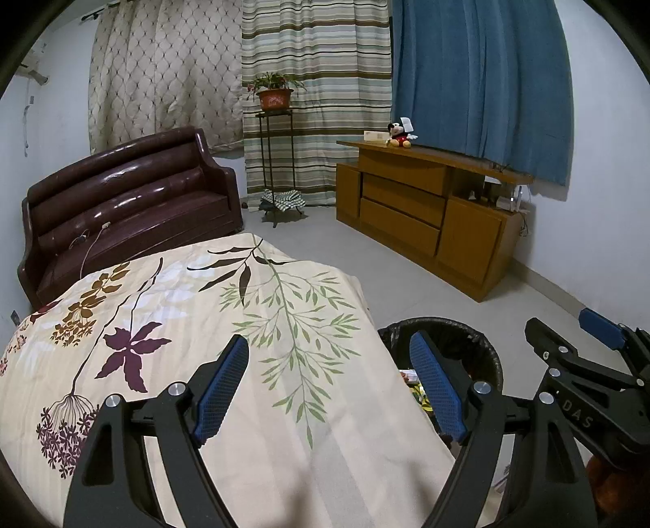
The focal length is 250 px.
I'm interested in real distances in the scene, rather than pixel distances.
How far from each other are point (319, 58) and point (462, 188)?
1.664 m

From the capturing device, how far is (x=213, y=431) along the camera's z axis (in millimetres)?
65

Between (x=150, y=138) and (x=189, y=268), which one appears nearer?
(x=189, y=268)

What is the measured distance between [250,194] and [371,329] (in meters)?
2.320

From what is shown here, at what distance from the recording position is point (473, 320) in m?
1.081

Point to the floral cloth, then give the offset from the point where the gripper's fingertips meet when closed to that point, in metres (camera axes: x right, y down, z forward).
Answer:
[202, 325], offset (-0.166, 0.034, 0.164)

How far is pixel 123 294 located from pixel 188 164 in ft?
6.650

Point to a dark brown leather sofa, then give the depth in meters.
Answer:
[125,203], 1.425 meters

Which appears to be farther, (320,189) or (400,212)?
(320,189)

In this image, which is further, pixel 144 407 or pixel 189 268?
pixel 189 268

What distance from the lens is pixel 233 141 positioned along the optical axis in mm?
2065

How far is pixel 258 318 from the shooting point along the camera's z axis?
0.311 m

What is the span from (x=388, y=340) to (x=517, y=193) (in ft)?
4.342

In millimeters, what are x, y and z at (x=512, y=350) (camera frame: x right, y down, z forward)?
(858, 363, 891)

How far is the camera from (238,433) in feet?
0.593

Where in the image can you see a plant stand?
(276, 154)

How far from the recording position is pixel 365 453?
167mm

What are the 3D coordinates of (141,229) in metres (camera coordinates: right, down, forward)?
(-1.251, -0.289, 1.301)

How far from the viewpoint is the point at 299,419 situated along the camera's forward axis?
7.79 inches

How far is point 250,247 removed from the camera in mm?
505
